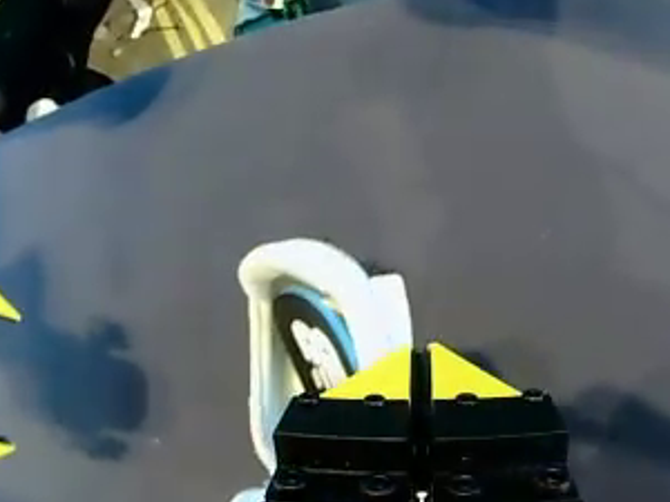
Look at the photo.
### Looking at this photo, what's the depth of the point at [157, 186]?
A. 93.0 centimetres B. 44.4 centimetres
B

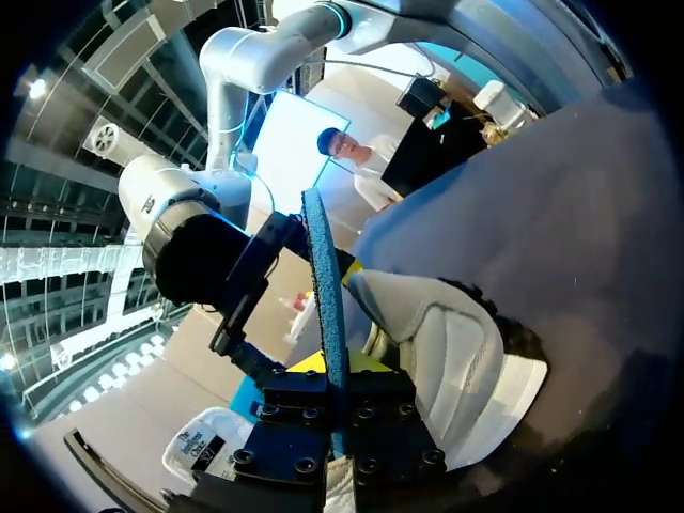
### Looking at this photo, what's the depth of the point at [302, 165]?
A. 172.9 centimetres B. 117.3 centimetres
A

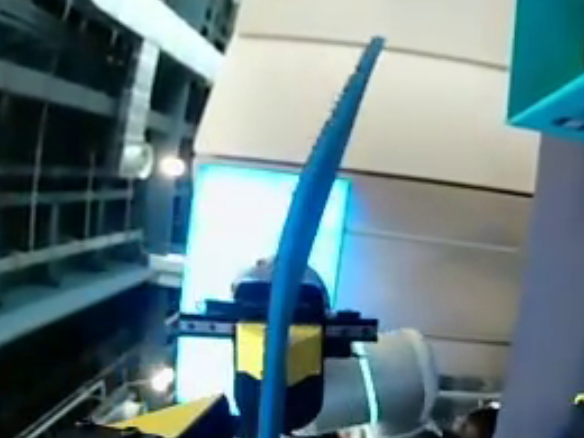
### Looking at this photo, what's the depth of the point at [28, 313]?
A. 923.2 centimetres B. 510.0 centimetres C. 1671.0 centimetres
B

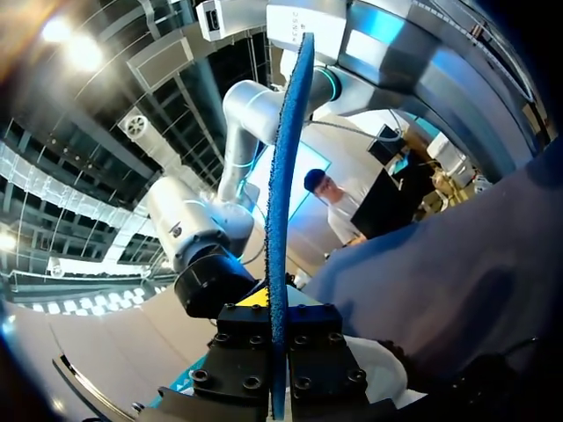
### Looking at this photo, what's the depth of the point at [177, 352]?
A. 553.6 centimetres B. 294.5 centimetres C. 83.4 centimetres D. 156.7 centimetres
D

